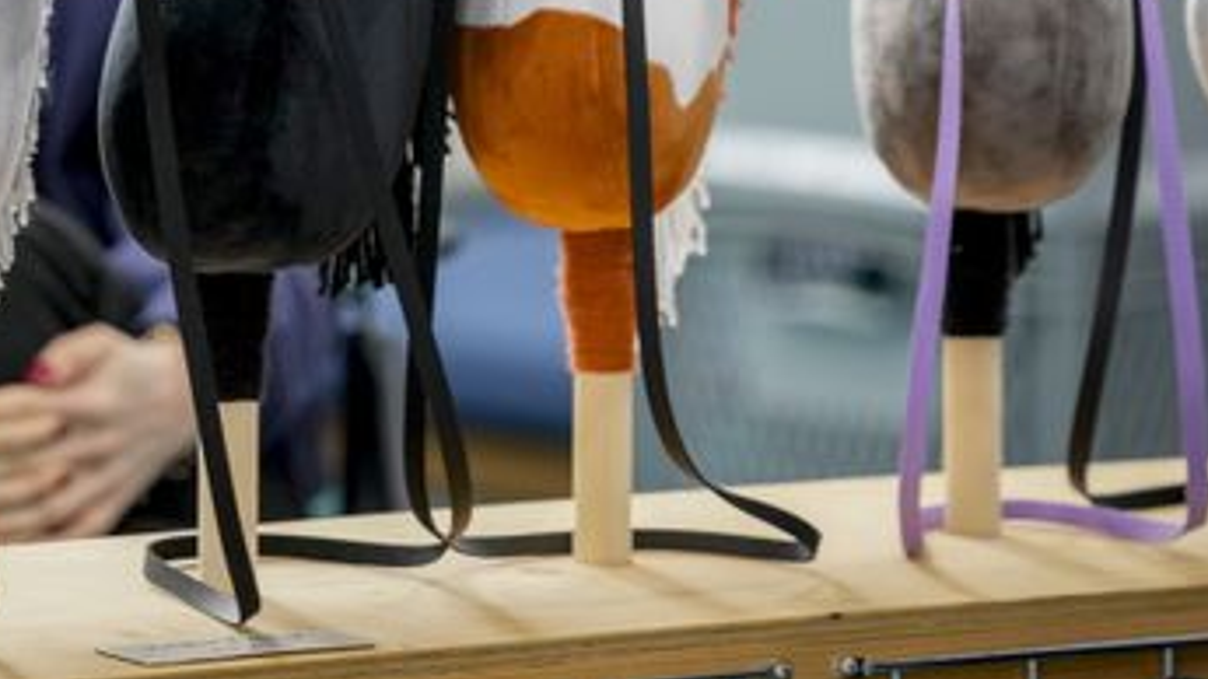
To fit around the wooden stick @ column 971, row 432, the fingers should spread 0.03 meters.
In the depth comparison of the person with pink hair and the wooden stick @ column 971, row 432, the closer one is the wooden stick.
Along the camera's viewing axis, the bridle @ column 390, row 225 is 2.65 meters out.
